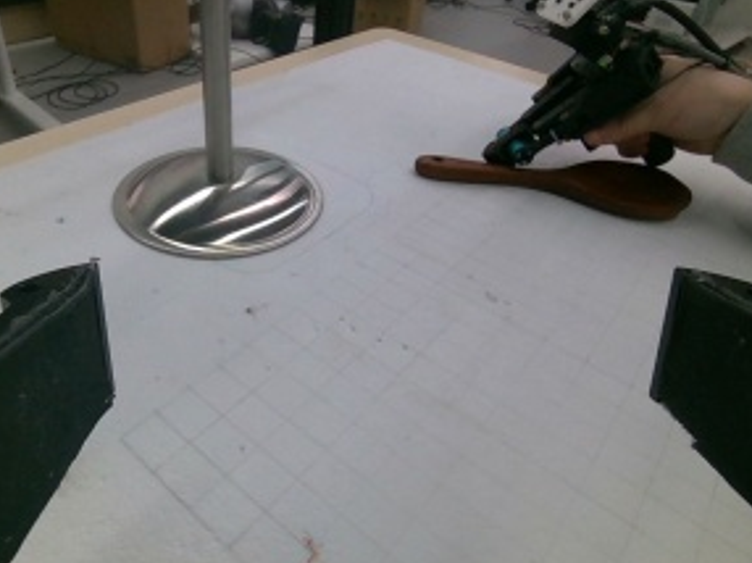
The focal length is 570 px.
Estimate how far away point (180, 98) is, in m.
0.56
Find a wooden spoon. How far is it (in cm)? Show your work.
Position in the image: (632, 190)
Opposite edges: (423, 155), (690, 200)
Size in the image = √((690 - 423)² + (200 - 155)²) = 271 px
Actual size ≈ 20.9 cm
Distance = focal length × actual size / size in the image = 570 × 20.9 / 271 = 44.0 cm
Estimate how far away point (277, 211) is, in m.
0.40
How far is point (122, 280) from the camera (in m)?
0.34
